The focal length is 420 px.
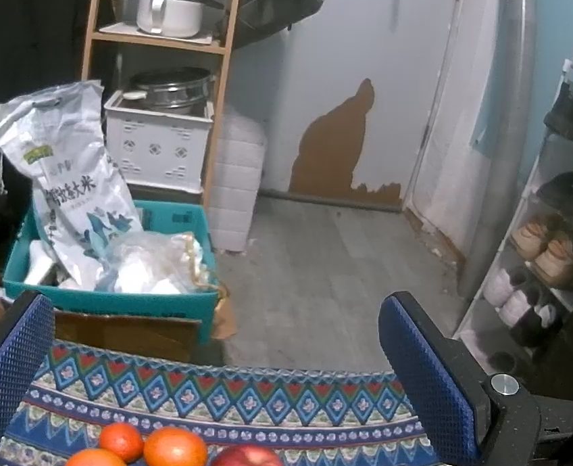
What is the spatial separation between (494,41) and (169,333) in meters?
1.57

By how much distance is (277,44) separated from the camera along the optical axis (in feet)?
3.48

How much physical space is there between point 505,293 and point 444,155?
86.2 cm

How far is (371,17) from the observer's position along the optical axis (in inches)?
58.92

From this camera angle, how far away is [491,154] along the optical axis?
4.962ft

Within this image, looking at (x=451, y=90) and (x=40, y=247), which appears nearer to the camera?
(x=40, y=247)

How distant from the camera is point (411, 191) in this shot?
193.9 cm

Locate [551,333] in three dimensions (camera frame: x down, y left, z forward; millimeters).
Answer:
(267, -675, 878)

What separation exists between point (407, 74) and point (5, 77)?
5.049 feet

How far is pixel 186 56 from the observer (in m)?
1.02

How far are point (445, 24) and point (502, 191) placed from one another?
2.557 ft

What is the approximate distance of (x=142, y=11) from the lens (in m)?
0.75

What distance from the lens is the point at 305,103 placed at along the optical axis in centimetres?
164.4

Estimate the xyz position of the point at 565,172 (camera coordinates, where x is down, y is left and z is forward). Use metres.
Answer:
(-0.133, -0.777, 0.954)

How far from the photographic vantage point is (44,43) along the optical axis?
643mm

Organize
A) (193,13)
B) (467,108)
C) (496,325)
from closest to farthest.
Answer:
(193,13), (496,325), (467,108)

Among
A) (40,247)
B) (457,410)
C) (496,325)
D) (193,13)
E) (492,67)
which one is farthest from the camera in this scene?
(492,67)

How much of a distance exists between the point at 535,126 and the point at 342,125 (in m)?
0.81

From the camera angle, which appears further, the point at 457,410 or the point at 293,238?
the point at 293,238

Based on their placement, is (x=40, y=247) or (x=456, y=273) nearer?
(x=40, y=247)

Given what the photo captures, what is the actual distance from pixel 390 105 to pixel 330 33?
16.21 inches

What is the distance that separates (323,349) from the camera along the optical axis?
3.629 feet

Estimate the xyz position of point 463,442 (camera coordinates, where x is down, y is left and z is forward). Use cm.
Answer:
(4.2, -3.6, 7.0)
